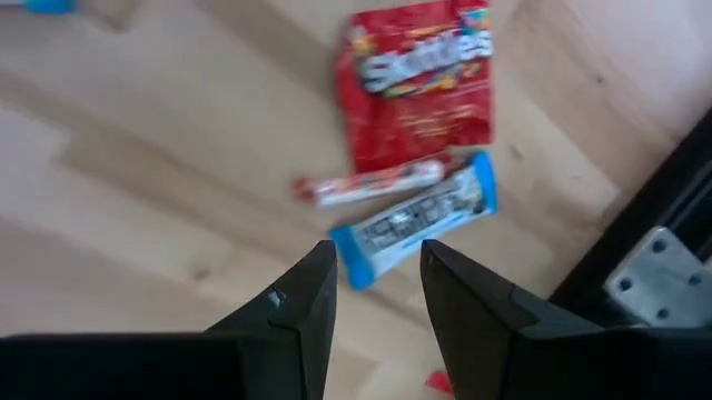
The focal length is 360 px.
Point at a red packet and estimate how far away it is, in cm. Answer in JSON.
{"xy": [414, 60], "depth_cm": 15.7}
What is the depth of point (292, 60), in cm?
15.5
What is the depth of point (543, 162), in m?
0.206
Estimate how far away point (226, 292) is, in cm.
18.5
